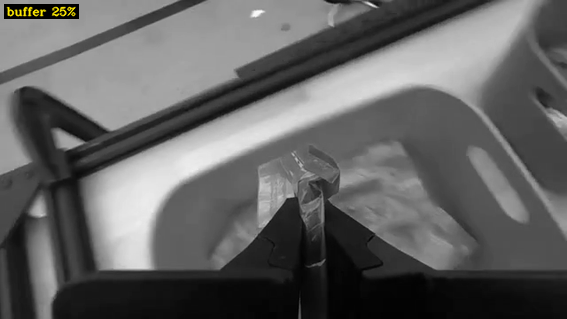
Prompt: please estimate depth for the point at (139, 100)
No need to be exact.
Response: 1292mm

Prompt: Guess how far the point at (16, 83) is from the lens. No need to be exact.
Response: 1399mm

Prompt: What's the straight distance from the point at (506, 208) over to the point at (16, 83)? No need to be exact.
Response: 1953mm

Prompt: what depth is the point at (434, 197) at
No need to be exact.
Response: 218mm

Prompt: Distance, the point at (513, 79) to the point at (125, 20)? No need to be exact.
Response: 1712mm

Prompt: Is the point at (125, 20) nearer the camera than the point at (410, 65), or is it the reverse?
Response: The point at (410, 65)

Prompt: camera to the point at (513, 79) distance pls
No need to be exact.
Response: 197mm

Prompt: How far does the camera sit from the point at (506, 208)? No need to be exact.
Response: 173mm

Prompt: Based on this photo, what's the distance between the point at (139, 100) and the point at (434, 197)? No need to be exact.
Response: 1360mm

